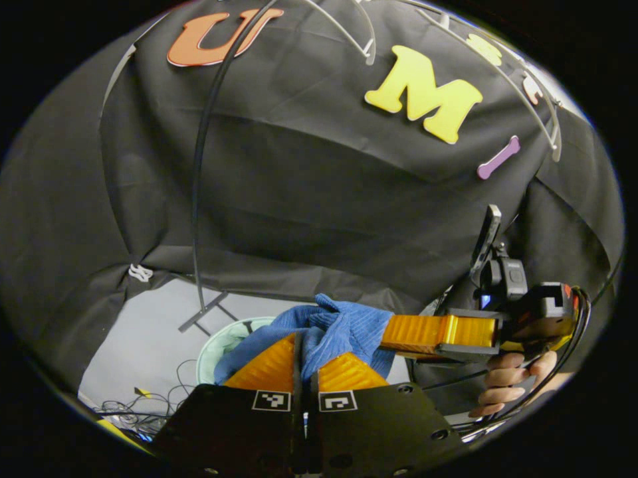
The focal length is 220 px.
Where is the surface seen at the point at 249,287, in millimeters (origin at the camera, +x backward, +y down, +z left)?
(-990, 272, 344)

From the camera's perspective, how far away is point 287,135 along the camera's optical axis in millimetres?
480

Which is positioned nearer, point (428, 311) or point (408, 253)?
point (408, 253)

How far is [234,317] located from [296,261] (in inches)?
17.51

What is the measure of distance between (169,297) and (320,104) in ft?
3.80

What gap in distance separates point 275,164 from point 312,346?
54.7 centimetres

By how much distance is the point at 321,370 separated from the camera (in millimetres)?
88

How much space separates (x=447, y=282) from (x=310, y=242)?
2.317ft

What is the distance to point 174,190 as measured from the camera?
1.940ft

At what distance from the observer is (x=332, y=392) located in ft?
0.21

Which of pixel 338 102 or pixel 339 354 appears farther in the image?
pixel 338 102

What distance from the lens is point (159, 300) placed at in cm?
83.4

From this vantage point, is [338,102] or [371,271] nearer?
[338,102]

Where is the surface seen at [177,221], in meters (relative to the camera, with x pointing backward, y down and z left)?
(-0.710, -0.083, 0.560)

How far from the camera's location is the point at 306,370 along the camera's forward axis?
86mm

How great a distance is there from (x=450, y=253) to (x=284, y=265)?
2.447 feet

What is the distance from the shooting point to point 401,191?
635mm

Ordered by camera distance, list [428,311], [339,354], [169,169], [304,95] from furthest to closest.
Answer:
1. [428,311]
2. [169,169]
3. [304,95]
4. [339,354]

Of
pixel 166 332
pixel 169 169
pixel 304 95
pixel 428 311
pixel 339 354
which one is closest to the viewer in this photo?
pixel 339 354

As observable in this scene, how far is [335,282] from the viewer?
998mm

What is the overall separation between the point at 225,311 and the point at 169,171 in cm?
76.5

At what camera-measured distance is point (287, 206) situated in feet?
2.18

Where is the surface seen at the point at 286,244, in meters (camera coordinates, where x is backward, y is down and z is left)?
(-0.815, 0.025, 0.127)
